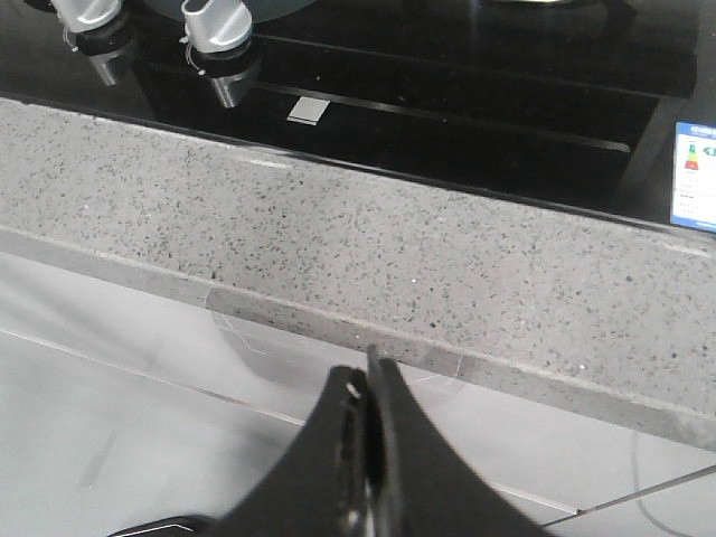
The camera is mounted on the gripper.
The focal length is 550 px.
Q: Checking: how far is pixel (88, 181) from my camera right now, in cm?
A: 31.8
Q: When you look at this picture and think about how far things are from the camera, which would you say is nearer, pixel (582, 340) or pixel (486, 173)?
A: pixel (582, 340)
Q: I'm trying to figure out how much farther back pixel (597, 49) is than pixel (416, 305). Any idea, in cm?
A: 6.5
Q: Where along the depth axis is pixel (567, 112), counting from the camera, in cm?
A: 30.7
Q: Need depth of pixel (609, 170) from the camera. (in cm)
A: 28.5
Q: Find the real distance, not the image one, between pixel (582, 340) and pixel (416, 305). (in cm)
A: 7.5
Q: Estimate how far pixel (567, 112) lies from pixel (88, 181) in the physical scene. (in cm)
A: 27.3
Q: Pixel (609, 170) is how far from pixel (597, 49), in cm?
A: 9.0
